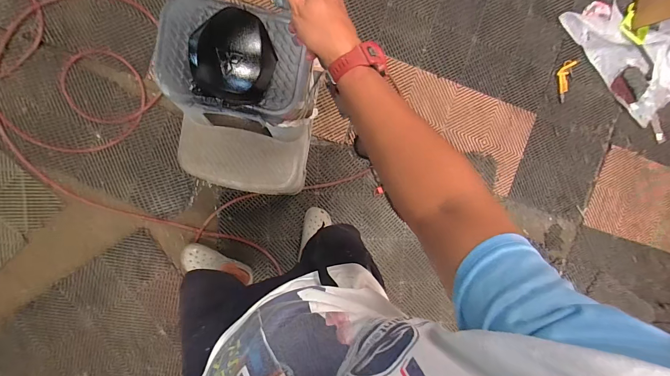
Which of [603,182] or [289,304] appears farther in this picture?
[603,182]

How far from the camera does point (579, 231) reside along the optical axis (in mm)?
1573

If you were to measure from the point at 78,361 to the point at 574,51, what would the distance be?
247.9 cm

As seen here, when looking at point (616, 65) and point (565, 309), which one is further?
point (616, 65)

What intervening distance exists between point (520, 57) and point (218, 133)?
1314 mm

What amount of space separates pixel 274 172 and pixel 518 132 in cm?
113.8

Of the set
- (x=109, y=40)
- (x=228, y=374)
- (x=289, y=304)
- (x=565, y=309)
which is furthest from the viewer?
(x=109, y=40)

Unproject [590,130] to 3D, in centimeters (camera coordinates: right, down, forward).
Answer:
(117.9, -26.6, 151.5)

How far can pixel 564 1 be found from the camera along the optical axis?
145.2cm

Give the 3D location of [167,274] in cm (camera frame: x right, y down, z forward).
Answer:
(-68.2, 35.2, 134.1)

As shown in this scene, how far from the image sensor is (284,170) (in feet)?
3.484

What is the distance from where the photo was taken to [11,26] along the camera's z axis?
1178 millimetres

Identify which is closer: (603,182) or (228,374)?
(228,374)

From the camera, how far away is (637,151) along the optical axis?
1591 millimetres

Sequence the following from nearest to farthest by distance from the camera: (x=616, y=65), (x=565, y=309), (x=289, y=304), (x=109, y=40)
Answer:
(x=565, y=309) < (x=289, y=304) < (x=109, y=40) < (x=616, y=65)

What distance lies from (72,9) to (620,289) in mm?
2635

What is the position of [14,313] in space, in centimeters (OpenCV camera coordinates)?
(-124.8, 49.1, 127.8)

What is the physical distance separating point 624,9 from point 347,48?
5.748ft

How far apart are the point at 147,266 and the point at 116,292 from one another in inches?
6.26

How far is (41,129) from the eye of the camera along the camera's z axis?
4.021ft

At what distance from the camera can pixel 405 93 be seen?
55.49 inches

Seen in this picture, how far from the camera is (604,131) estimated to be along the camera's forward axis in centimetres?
153.1

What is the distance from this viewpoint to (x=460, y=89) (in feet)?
4.708
